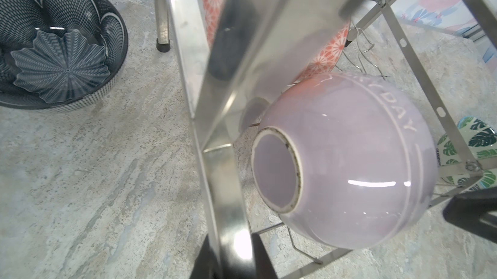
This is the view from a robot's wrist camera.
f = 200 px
What's the planar correction from the current tool axis to the round lavender ceramic bowl at (344, 156)? [centimetres] Leave out the unit. Count right and down as positive. -> [+5.4, -3.1]
what is distance of the round lavender ceramic bowl at (344, 156) to the camera
[centimetres] Leave out the unit. -> 9.9
For the TCP to reach the dark blue petal-patterned ceramic bowl at (40, 35), what translation is needed in the TCP frame? [centimetres] Leave out the unit. Count right and down and forward as positive. -> [-17.8, -7.5, +14.4]
